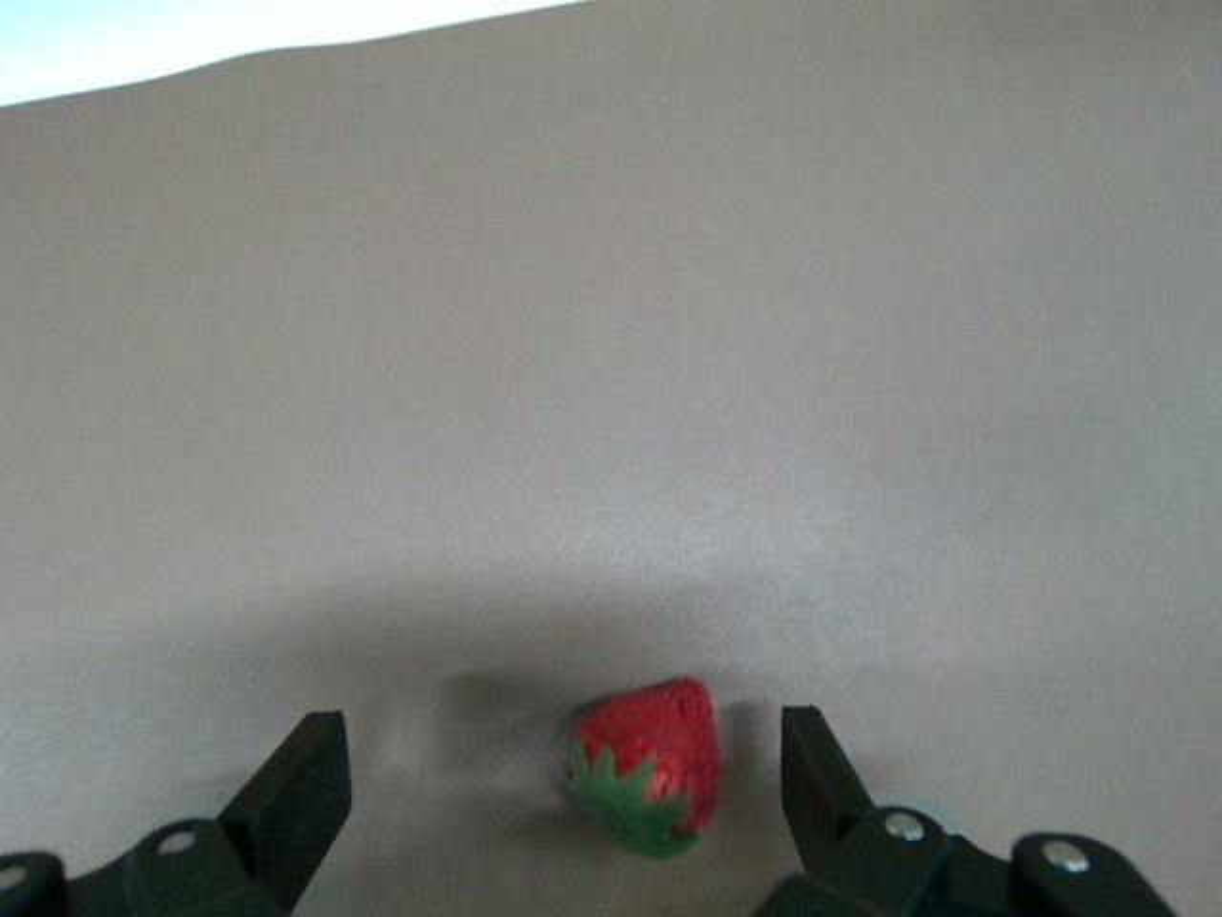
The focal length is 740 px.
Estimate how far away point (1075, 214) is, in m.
0.20
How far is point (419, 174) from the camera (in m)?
0.20
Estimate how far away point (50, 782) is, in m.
0.17
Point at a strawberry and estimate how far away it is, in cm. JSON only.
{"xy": [642, 753], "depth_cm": 14.7}
